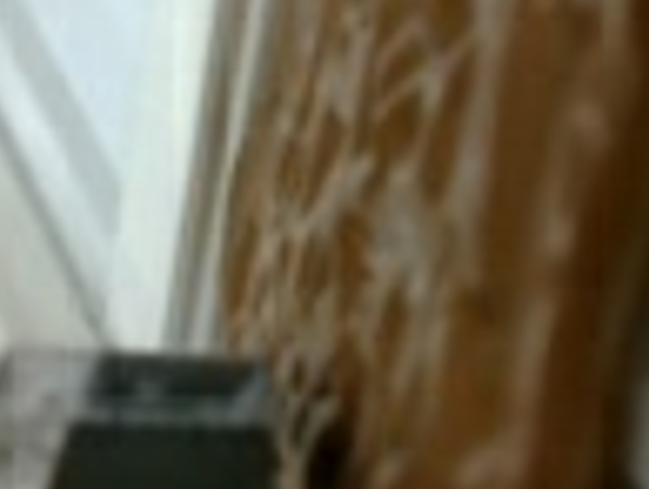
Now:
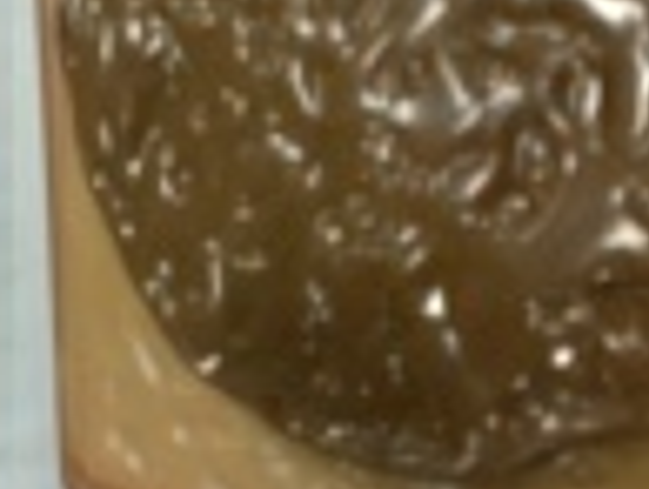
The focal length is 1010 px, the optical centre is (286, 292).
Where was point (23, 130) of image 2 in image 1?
out of view
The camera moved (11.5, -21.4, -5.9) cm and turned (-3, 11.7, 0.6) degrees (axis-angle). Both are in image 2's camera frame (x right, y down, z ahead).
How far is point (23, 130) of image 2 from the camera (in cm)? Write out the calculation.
Match in image 1: out of view, so can't triangulate
Depth by eye ≈ 13.3 cm
